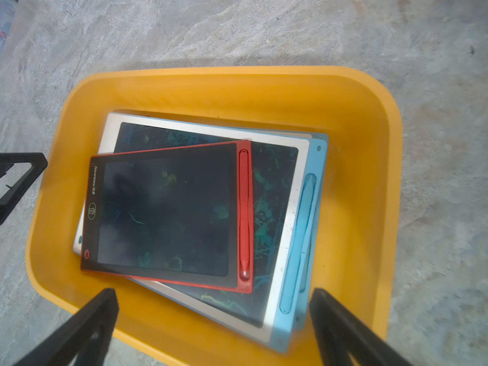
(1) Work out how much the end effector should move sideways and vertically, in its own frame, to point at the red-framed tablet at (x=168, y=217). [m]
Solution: 0.056 m to the left / 0.048 m down
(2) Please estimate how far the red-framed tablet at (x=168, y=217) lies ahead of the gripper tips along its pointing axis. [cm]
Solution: around 12.7 cm
